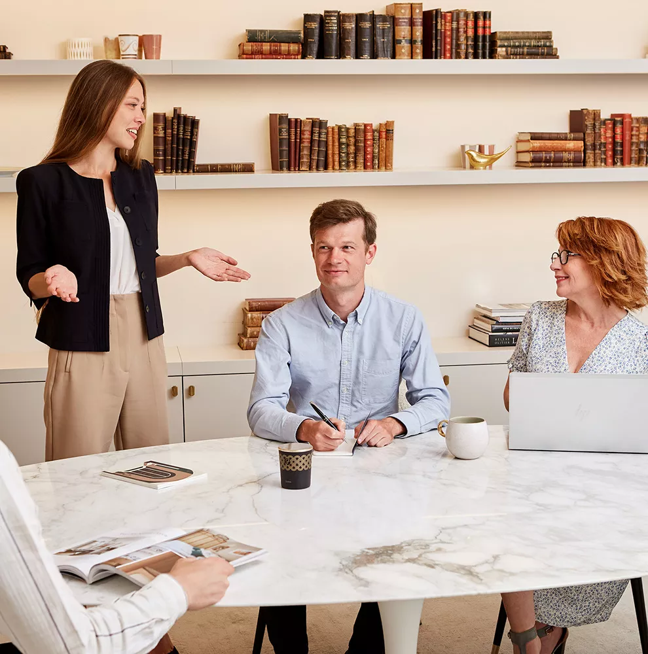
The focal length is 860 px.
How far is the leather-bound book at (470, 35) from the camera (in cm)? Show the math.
Edge pixels: (470, 10), (470, 59)
Real size ≈ 21.6 cm
Apparent size = 59 - 10 = 49 px
Distance = focal length * real size / apparent size = 860 * 21.6 / 49 = 379.1 cm
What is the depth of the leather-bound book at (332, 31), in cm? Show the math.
Edge pixels: (331, 10), (330, 59)
Real size ≈ 21.1 cm
Apparent size = sqrt((331 - 330)^2 + (59 - 10)^2) = 49 px
Distance = focal length * real size / apparent size = 860 * 21.1 / 49 = 370.3 cm
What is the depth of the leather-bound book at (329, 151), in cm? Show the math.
Edge pixels: (330, 125), (329, 171)
Real size ≈ 20.2 cm
Apparent size = sqrt((330 - 329)^2 + (171 - 125)^2) = 46 px
Distance = focal length * real size / apparent size = 860 * 20.2 / 46 = 377.7 cm
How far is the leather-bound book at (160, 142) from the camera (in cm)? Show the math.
Edge pixels: (159, 112), (159, 173)
Real size ≈ 26.2 cm
Apparent size = 173 - 112 = 61 px
Distance = focal length * real size / apparent size = 860 * 26.2 / 61 = 369.4 cm
